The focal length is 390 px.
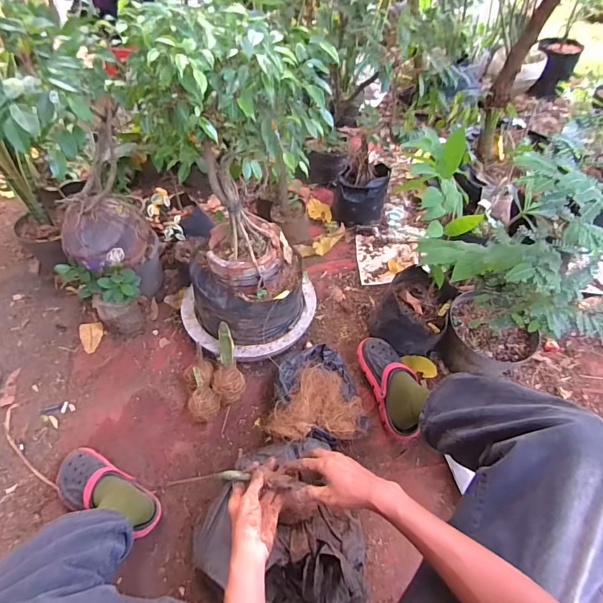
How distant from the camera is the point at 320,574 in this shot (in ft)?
2.33

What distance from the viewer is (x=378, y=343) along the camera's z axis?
0.99 m

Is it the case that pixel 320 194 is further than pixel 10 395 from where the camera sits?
Yes

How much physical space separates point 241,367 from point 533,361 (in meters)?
0.77

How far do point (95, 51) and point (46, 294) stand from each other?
0.75 meters

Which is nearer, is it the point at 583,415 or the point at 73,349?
the point at 583,415

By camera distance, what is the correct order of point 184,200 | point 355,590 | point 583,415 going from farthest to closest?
point 184,200, point 355,590, point 583,415

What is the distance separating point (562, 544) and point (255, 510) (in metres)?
0.40

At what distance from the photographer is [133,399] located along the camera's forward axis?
1.01m

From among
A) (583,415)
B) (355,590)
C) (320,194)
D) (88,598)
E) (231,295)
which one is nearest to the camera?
(88,598)

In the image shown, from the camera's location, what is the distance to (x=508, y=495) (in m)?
0.51

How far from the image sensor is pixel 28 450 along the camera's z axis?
93.1 cm

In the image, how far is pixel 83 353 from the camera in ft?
3.63

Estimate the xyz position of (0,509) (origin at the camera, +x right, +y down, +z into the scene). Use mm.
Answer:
(-670, 463, 862)

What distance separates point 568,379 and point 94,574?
42.76 inches

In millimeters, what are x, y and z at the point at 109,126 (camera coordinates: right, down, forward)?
(-456, -415, 921)

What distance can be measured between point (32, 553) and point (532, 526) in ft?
2.23

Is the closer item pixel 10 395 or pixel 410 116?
pixel 10 395

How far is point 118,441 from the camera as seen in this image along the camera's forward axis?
0.95m

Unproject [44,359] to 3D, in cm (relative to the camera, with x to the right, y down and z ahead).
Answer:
(-71.9, 16.3, 108.3)

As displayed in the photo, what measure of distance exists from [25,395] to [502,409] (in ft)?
3.66

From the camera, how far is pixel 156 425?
96.5 centimetres

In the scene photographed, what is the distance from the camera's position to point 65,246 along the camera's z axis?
981 millimetres
